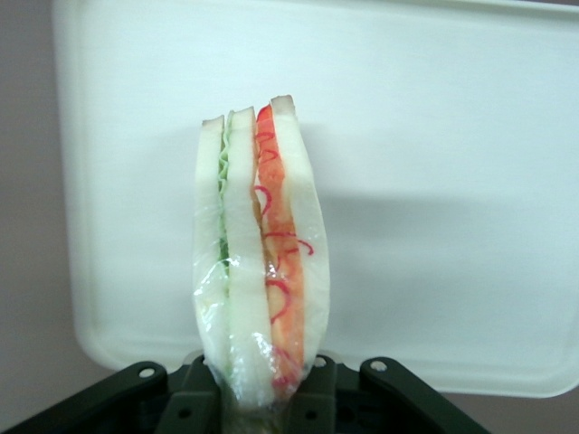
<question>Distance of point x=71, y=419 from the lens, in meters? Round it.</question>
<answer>0.09 m or so.</answer>
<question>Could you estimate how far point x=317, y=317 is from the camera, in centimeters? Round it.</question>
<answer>I'd estimate 11 cm.</answer>
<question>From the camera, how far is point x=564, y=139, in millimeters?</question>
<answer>232 mm.</answer>
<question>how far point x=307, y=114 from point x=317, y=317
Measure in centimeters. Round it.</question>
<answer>16 cm or so.</answer>
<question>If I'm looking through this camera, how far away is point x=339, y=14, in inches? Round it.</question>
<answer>Maybe 8 in.</answer>
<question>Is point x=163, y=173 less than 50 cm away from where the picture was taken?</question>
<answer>Yes</answer>
